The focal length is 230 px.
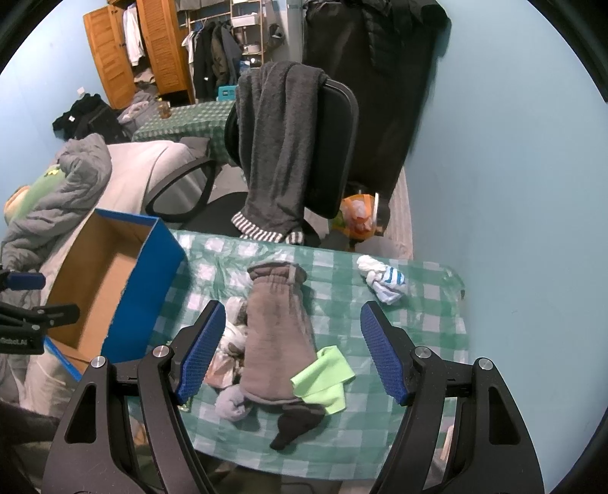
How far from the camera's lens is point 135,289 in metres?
0.292

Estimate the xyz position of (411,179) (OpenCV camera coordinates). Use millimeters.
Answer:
(476, -269, 839)

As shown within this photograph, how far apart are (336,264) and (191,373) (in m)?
0.351

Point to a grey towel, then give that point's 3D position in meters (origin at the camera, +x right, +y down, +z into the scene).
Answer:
(281, 152), at (-0.034, -0.251, 0.594)

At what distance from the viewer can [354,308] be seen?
35.8 centimetres

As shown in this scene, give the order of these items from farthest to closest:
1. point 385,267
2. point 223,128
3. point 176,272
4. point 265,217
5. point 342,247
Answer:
point 223,128 > point 265,217 > point 342,247 > point 176,272 > point 385,267

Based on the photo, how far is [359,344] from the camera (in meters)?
0.326

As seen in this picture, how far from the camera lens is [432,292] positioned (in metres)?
0.361

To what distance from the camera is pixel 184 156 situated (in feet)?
3.815

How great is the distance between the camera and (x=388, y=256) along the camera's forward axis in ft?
2.447

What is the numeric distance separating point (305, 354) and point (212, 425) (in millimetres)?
186

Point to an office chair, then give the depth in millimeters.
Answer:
(334, 152), 495 millimeters

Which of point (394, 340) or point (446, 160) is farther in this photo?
point (446, 160)

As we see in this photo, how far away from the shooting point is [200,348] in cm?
8.1

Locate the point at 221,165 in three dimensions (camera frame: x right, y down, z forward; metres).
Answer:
(-0.549, -0.611, 1.650)

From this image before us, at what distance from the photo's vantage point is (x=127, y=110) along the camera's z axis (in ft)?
4.985

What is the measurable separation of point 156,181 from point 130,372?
3.918ft

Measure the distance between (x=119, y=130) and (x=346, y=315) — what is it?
228.4 cm

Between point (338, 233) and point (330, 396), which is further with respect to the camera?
point (338, 233)
